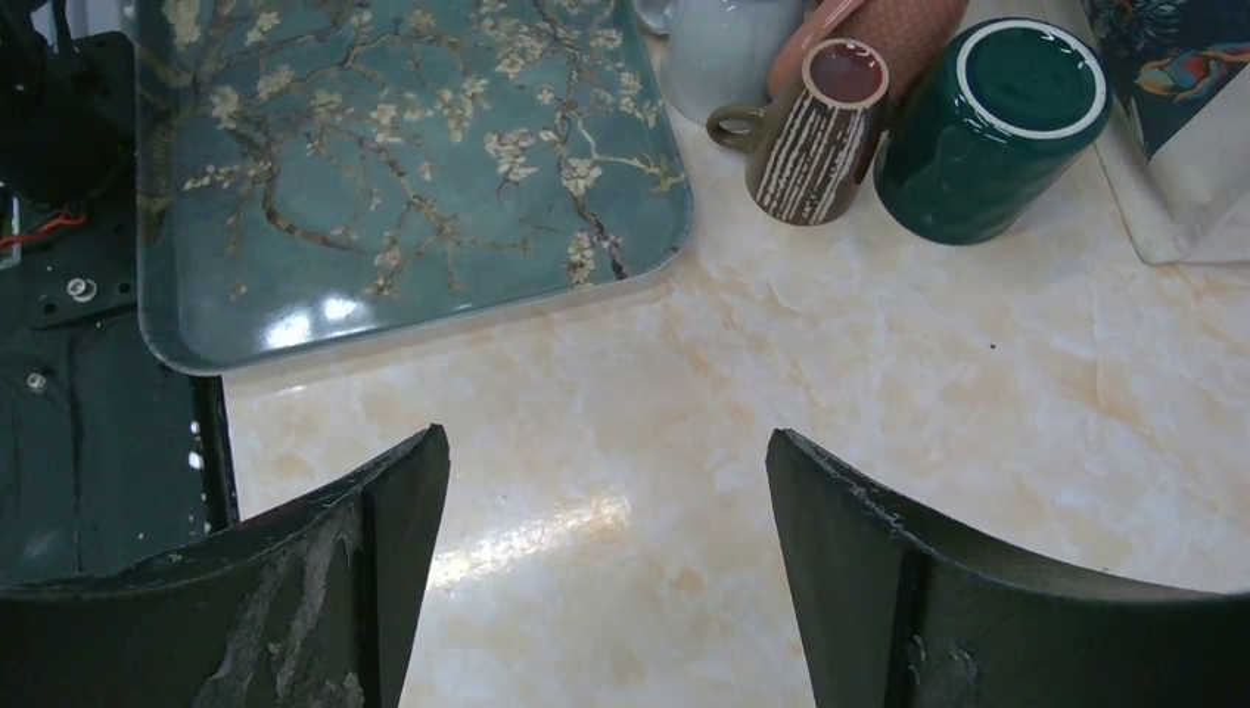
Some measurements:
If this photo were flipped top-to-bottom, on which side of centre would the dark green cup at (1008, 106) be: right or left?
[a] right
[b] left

a

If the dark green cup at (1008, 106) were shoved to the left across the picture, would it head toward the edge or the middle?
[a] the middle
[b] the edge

a

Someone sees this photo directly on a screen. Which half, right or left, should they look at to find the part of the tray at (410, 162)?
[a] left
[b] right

a

